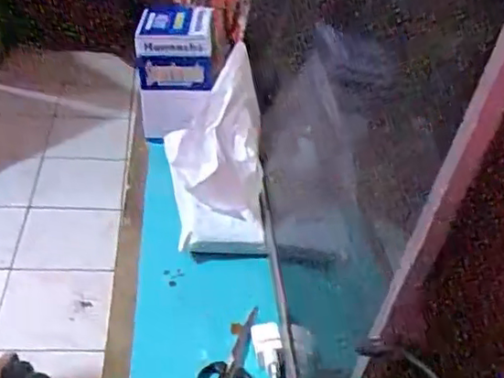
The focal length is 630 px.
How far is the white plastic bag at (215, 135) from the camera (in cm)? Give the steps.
Edge pixels: (239, 41), (250, 254)
Actual size ~ 29.6 cm
Size in pixels = sqrt((250 - 239)**2 + (254 - 41)**2) = 213 px
Depth = focal length * actual size / size in pixels = 630 * 29.6 / 213 = 87.5 cm
